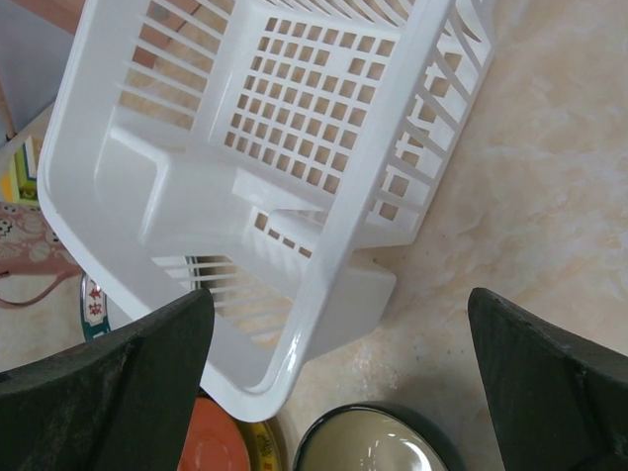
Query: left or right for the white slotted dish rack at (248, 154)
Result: left
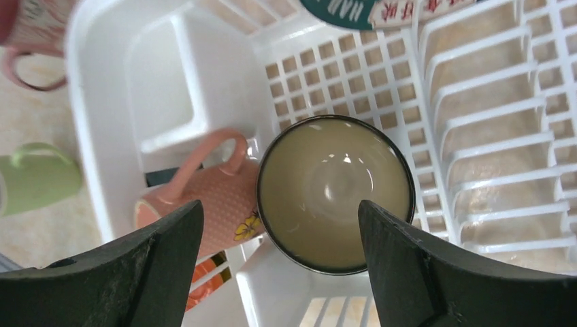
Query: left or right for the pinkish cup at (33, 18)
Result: left
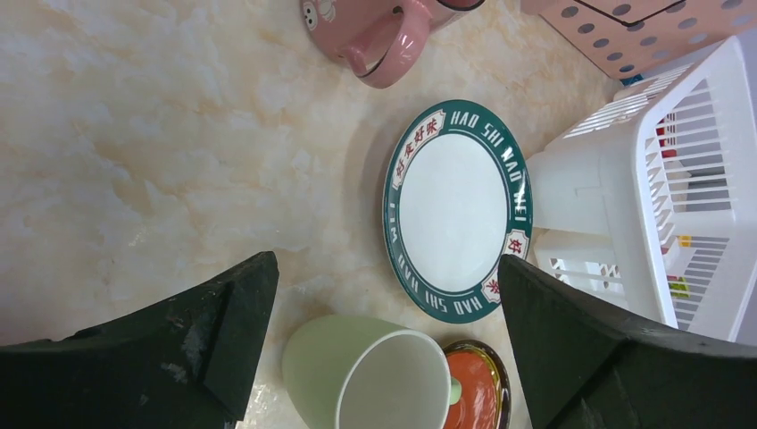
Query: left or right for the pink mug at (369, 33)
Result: left
